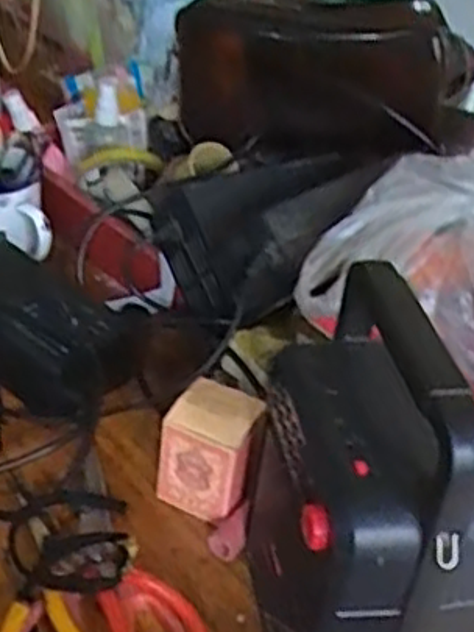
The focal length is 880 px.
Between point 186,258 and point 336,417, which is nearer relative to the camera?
point 336,417

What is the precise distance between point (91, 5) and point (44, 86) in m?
0.096

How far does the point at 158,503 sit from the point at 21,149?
0.354 m

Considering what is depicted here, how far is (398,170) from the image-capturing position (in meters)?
0.563

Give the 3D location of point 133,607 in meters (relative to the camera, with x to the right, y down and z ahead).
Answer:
(-0.058, 0.164, 0.490)

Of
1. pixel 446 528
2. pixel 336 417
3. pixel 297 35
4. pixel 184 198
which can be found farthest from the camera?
pixel 297 35

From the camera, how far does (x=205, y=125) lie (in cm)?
74.3

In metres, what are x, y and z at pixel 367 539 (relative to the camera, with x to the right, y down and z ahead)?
(0.054, 0.092, 0.361)

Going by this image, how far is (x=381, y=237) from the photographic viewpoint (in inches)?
20.79

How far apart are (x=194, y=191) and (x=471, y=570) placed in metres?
0.366

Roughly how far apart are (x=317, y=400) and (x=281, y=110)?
1.144 ft

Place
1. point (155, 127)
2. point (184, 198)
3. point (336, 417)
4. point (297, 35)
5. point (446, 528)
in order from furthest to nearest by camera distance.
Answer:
point (155, 127) > point (297, 35) > point (184, 198) > point (336, 417) > point (446, 528)

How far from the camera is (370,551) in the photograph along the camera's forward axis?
362 mm

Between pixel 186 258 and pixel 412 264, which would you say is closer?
pixel 412 264

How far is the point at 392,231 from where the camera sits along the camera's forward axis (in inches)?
20.70

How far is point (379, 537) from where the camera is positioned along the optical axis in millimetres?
363

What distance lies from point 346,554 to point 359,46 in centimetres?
44.9

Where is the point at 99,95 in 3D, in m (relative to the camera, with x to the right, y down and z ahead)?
(-0.127, -0.202, 0.809)

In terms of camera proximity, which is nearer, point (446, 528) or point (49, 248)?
point (446, 528)

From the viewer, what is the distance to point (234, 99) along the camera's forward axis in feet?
2.422

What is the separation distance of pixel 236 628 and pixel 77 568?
3.85 inches

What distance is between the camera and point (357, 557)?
36.2 centimetres

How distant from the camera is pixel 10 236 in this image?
71.1 cm
